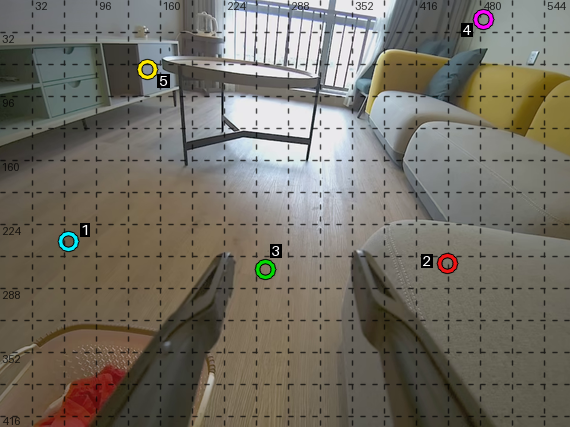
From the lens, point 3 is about 2.9 ft away.
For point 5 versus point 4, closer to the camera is point 5.
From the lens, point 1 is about 3.0 ft away.
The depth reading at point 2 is 1.3 ft.
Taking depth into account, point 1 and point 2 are 3.4 ft apart.
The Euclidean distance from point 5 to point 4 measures 10.0 ft.
